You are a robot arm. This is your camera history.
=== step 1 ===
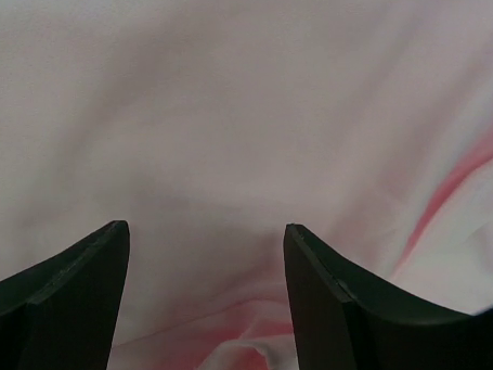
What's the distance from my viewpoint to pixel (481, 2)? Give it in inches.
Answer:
The picture puts pixel (481, 2) at a depth of 7.0 inches.
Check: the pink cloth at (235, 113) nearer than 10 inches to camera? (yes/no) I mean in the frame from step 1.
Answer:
yes
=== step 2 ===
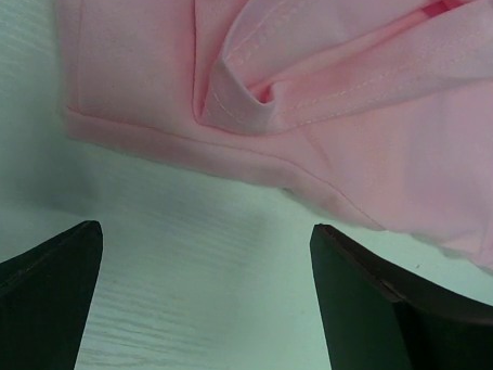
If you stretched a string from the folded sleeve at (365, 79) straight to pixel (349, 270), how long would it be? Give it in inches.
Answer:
As the crow flies, the folded sleeve at (365, 79) to pixel (349, 270) is 3.7 inches.
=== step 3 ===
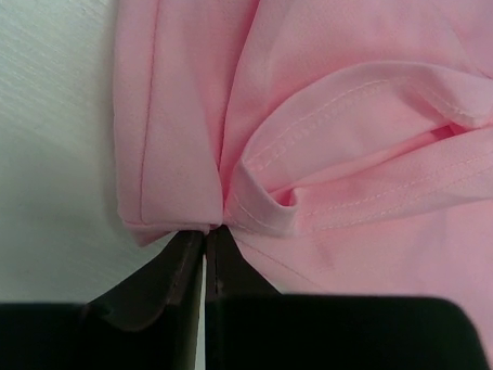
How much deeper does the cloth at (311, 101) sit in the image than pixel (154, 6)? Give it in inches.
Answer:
The offset in depth of the cloth at (311, 101) relative to pixel (154, 6) is 1.0 inches.
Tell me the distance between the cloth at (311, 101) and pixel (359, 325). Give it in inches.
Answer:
From the cloth at (311, 101) to pixel (359, 325) it is 5.0 inches.
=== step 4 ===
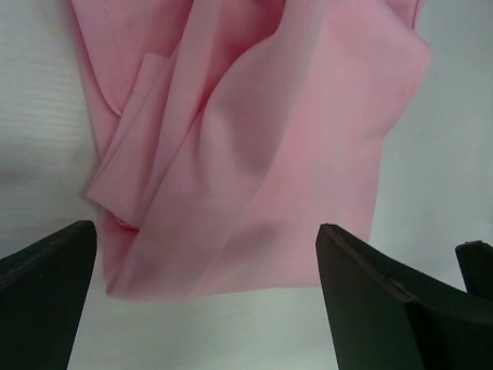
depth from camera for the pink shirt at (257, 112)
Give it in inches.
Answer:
The depth of the pink shirt at (257, 112) is 5.5 inches.
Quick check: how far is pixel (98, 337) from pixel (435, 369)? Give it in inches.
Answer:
The vector from pixel (98, 337) to pixel (435, 369) has a length of 6.0 inches.
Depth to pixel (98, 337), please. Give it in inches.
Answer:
Relative to the camera, pixel (98, 337) sits at a depth of 7.1 inches.
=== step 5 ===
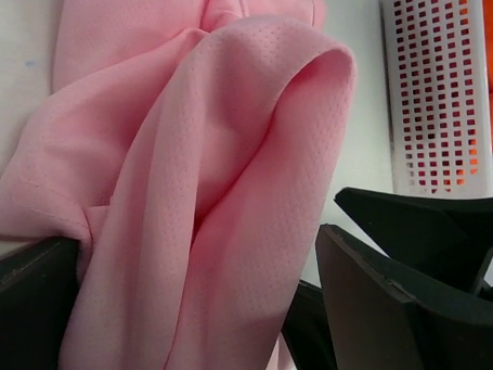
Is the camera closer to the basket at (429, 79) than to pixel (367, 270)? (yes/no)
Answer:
no
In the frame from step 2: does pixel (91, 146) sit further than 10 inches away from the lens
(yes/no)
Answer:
no
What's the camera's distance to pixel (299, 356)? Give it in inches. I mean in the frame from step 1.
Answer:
The distance from the camera to pixel (299, 356) is 4.9 inches.
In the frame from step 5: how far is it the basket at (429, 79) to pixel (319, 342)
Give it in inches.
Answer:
The distance from the basket at (429, 79) to pixel (319, 342) is 14.9 inches.
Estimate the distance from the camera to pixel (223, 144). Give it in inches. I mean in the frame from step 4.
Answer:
The range from the camera to pixel (223, 144) is 5.6 inches.
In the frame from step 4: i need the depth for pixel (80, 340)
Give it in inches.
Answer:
Pixel (80, 340) lies at roughly 6.9 inches from the camera.
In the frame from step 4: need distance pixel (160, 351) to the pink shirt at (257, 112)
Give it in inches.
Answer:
The Euclidean distance from pixel (160, 351) to the pink shirt at (257, 112) measures 5.2 inches.
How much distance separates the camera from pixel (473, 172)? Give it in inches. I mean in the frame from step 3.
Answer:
Pixel (473, 172) lies at roughly 7.0 inches from the camera.
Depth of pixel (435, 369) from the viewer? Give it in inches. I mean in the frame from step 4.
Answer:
Along the camera's viewing axis, pixel (435, 369) is 2.7 inches out.
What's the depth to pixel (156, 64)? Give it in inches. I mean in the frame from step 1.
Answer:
Pixel (156, 64) lies at roughly 5.9 inches from the camera.
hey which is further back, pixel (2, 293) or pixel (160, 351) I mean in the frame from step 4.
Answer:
Of pixel (2, 293) and pixel (160, 351), the one sitting further away is pixel (160, 351).
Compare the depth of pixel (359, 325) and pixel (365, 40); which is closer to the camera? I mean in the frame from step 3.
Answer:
Comparing pixel (359, 325) and pixel (365, 40), the smaller distance from the camera belongs to pixel (359, 325).
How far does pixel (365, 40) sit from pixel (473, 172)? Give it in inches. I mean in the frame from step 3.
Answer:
The direct distance between pixel (473, 172) and pixel (365, 40) works out to 2.8 inches.
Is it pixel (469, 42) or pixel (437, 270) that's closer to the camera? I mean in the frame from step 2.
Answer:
Of pixel (469, 42) and pixel (437, 270), the lower depth value goes to pixel (469, 42).
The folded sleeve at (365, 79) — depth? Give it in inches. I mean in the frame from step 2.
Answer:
The camera sees the folded sleeve at (365, 79) at a depth of 6.7 inches.
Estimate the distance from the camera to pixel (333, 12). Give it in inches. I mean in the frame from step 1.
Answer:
Relative to the camera, pixel (333, 12) sits at a depth of 6.4 inches.
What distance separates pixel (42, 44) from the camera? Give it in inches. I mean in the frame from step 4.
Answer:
Pixel (42, 44) is at a depth of 5.7 inches.
